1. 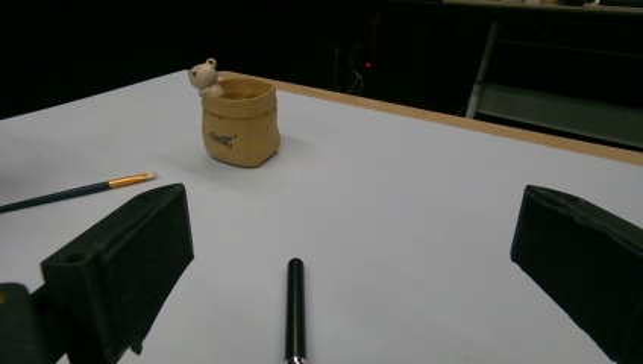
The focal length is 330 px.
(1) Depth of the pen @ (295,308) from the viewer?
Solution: 0.195m
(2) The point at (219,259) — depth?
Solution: 0.244m
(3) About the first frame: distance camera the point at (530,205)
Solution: 0.082m
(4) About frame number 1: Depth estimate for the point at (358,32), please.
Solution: 2.020m
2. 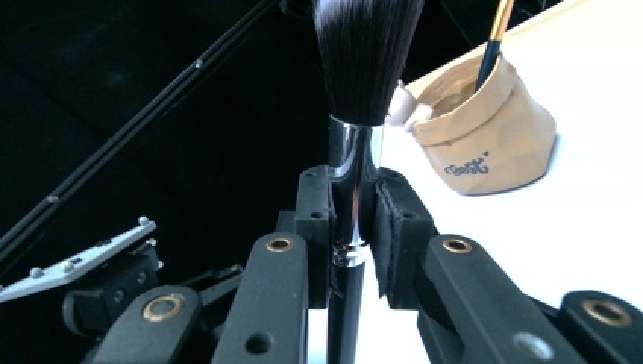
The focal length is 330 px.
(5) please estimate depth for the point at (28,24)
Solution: 0.915m
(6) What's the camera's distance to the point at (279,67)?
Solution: 1.169m
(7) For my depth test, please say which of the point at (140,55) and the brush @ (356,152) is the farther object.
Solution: The point at (140,55)
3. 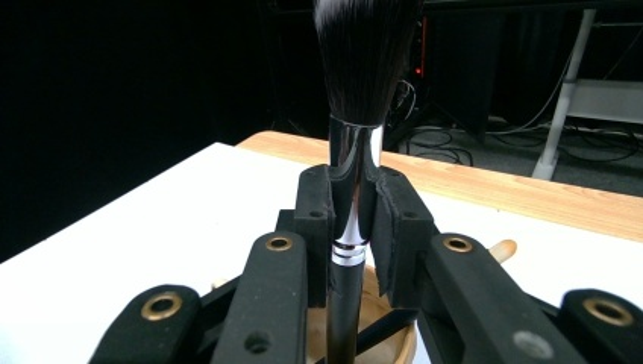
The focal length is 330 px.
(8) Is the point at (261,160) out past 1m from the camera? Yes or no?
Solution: No
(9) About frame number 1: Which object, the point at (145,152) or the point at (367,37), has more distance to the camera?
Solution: The point at (367,37)
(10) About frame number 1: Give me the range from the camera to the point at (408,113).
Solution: 0.539m
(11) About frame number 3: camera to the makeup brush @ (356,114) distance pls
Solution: 0.082m
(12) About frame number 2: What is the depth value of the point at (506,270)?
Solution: 0.188m
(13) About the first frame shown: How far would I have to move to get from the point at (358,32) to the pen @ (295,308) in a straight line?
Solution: 2.092m
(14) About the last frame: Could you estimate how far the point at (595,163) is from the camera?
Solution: 1.458m
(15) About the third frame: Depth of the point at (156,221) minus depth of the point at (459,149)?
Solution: -1.353m
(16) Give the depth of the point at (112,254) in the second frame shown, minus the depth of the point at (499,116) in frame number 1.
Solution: -1.379m
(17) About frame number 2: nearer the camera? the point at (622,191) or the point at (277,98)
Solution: The point at (622,191)
